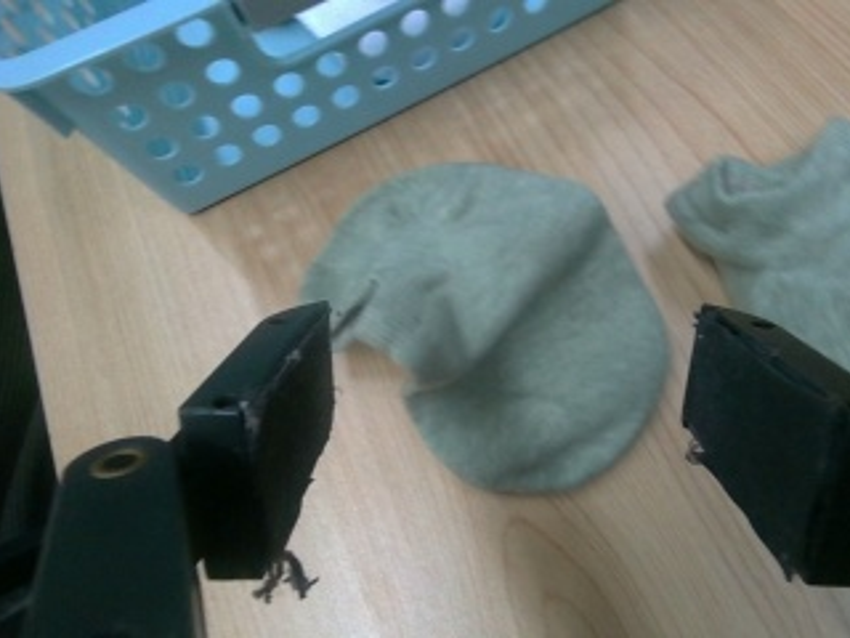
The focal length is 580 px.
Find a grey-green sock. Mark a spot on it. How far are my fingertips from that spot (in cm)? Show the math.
Where the fingertips would meet: at (499, 352), depth ≈ 11.2 cm
Grey-green sock: at (471, 272), depth ≈ 15.6 cm
Ahead = object depth - fingertip depth = 15.6 - 11.2 = 4.4 cm
Right of the fingertips ≈ -0.4 cm
Down from the fingertips ≈ -1.9 cm
Total distance = sqrt(ahead^2 + right^2 + down^2) = sqrt(4.4^2 + (-0.4)^2 + (-1.9)^2) = 4.8 cm
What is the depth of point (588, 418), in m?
0.16
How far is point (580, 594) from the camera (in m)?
0.15
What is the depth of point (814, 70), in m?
0.20
